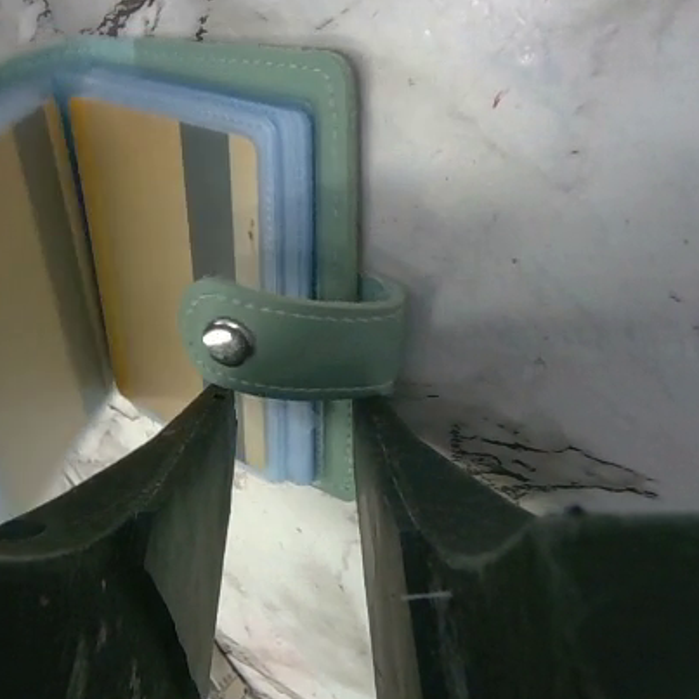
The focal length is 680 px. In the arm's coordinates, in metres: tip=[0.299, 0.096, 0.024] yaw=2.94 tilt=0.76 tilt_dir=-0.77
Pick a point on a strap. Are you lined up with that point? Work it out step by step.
Strap: at (316, 349)
Spot straight below the gripper: (326, 375)
Error right in the image ≈ 0.014 m
Error up in the image ≈ 0.022 m
Image right, in the arm's axes = (cos(yaw), sin(yaw)) = (cos(2.94), sin(2.94)) = (-0.980, 0.200)
Image up, in the arm's axes = (-sin(yaw), cos(yaw)) = (-0.200, -0.980)
Move = error right · image right + error up · image up = 0.014 · (-0.980, 0.200) + 0.022 · (-0.200, -0.980) = (-0.018, -0.019) m
Target = tip + move = (0.299, 0.096) + (-0.018, -0.019) = (0.281, 0.077) m
Length of the move = √((-0.018)² + (-0.019)²) = 0.026 m
Lined up (within 0.02 m)? 0.026 ≥ 0.02, so no
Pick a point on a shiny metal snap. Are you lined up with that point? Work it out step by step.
Shiny metal snap: at (228, 339)
Spot straight below the gripper: (326, 375)
Error right in the image ≈ 0.002 m
Error up in the image ≈ 0.025 m
Image right, in the arm's axes = (cos(yaw), sin(yaw)) = (cos(2.94), sin(2.94)) = (-0.980, 0.200)
Image up, in the arm's axes = (-sin(yaw), cos(yaw)) = (-0.200, -0.980)
Move = error right · image right + error up · image up = 0.002 · (-0.980, 0.200) + 0.025 · (-0.200, -0.980) = (-0.007, -0.024) m
Target = tip + move = (0.299, 0.096) + (-0.007, -0.024) = (0.292, 0.072) m
Length of the move = √((-0.007)² + (-0.024)²) = 0.025 m
Lined up (within 0.02 m)? 0.025 ≥ 0.02, so no
